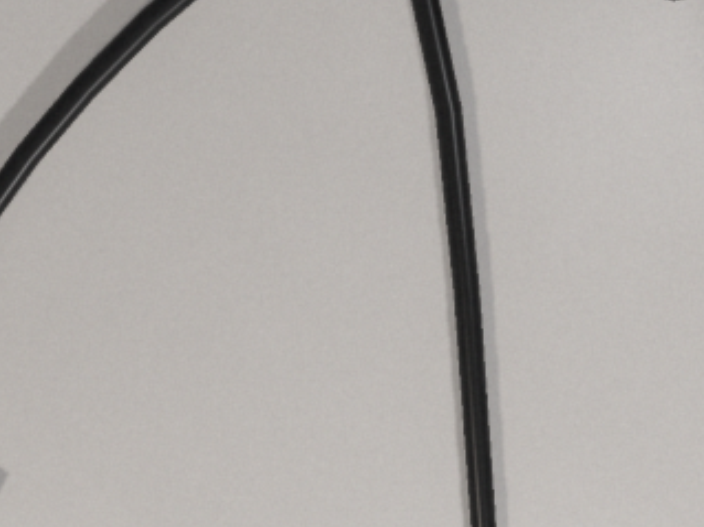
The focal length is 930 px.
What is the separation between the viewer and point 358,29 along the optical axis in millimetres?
158

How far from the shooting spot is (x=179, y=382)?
16.8cm

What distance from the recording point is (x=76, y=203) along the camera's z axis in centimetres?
16.1

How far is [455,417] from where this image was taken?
0.17 metres

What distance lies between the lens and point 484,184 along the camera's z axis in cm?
16.4

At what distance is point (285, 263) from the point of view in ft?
0.54

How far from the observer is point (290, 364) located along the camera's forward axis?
0.552 ft
